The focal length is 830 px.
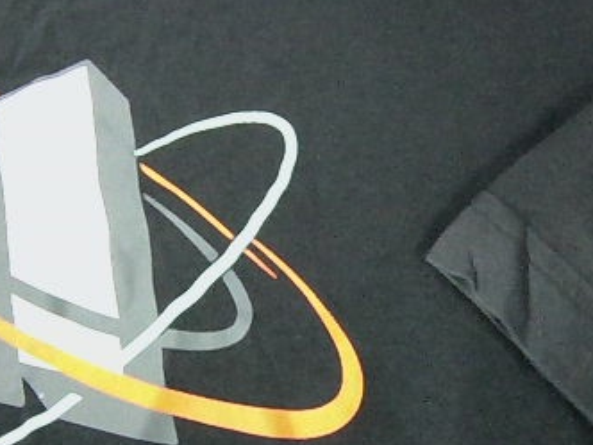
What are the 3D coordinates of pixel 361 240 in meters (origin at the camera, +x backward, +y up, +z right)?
(-0.238, -0.005, 0.019)

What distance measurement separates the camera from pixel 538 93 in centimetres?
23.4

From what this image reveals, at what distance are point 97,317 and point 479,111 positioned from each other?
0.130 metres

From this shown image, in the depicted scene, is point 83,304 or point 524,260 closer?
point 524,260

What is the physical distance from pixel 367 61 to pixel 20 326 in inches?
5.31

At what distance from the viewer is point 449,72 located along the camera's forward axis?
0.796ft

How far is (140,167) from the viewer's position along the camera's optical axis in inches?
10.27

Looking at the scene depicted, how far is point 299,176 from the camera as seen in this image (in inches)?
9.73

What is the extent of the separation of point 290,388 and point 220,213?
0.057 metres

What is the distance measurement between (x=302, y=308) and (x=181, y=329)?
37mm

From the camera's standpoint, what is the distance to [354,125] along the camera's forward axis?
24.6cm

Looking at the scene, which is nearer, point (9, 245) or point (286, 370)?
point (286, 370)

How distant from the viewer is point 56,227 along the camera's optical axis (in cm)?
26.3

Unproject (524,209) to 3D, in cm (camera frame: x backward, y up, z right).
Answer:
(-22.0, 0.3, 6.1)

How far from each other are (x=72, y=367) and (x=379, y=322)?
0.095 meters

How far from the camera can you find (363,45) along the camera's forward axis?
0.252 m

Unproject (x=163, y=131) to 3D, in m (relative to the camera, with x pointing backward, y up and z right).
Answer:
(-0.262, 0.029, -0.042)

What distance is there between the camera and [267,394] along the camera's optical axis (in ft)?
0.769

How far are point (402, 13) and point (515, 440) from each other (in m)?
0.128

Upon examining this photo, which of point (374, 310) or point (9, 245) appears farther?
point (9, 245)

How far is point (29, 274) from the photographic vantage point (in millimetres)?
262
